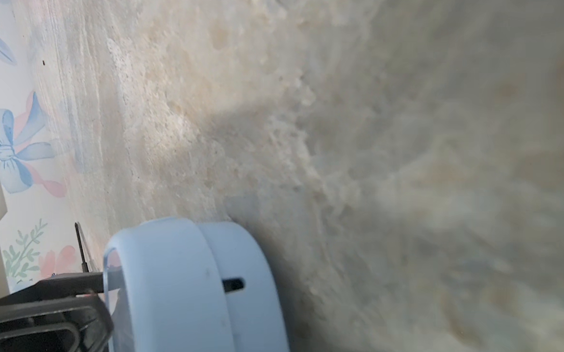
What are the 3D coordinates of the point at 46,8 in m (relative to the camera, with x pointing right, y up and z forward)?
(-0.207, 0.141, 0.257)

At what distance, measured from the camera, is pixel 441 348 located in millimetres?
70

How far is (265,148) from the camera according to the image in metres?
0.093

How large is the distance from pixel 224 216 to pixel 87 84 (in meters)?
0.170

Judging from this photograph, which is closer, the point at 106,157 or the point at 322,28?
the point at 322,28

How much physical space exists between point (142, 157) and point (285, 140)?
108 millimetres

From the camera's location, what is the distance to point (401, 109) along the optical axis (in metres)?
0.066

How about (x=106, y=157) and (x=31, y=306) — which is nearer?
(x=31, y=306)

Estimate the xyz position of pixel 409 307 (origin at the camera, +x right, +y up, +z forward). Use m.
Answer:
(0.025, -0.025, 0.073)

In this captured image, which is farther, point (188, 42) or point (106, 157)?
point (106, 157)

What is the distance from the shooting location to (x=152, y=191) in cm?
16.5

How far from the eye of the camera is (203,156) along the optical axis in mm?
118

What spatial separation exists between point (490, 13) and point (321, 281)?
0.060 meters

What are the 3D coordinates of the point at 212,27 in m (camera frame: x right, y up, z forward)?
(-0.021, 0.041, 0.097)

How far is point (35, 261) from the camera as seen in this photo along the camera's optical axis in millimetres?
513

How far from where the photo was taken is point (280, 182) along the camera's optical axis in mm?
91

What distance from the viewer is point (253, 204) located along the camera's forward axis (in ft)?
0.336

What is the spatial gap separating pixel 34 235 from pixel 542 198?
26.88 inches

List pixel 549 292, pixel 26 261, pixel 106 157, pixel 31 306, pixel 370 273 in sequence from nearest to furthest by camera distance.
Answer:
1. pixel 549 292
2. pixel 370 273
3. pixel 31 306
4. pixel 106 157
5. pixel 26 261

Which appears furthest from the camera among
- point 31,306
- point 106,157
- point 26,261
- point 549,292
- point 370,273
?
point 26,261

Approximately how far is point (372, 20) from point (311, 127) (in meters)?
0.023

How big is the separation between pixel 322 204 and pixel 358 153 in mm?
15

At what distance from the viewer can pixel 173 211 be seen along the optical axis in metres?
0.150
